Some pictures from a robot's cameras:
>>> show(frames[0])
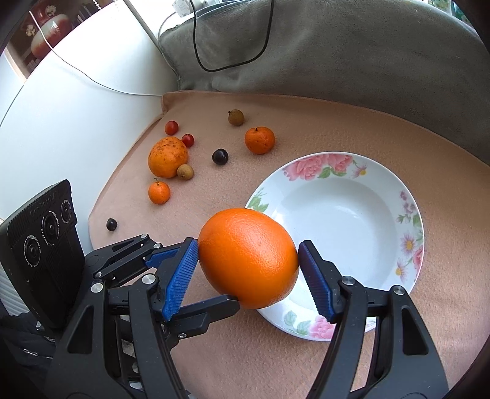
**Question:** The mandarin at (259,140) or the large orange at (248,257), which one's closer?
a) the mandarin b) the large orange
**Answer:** b) the large orange

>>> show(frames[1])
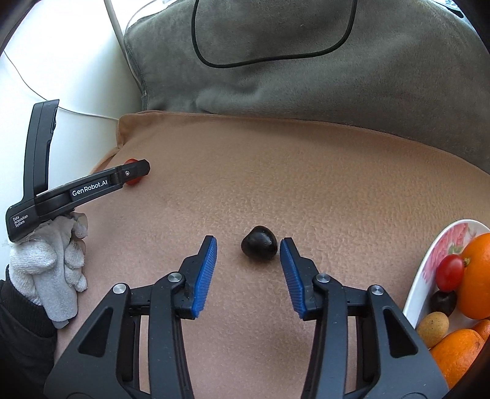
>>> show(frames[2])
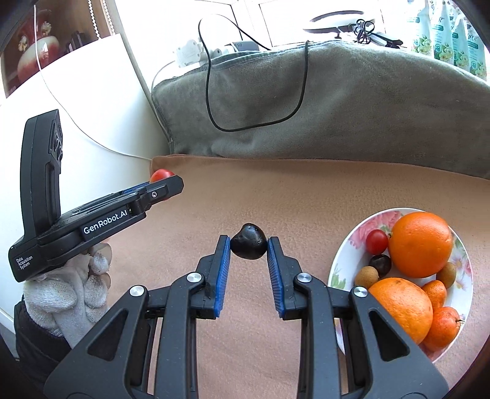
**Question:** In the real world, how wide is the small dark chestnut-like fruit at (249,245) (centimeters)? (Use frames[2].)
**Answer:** 2.2 cm

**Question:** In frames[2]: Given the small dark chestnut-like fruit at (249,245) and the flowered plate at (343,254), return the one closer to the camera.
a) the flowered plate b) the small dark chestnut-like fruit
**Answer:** b) the small dark chestnut-like fruit

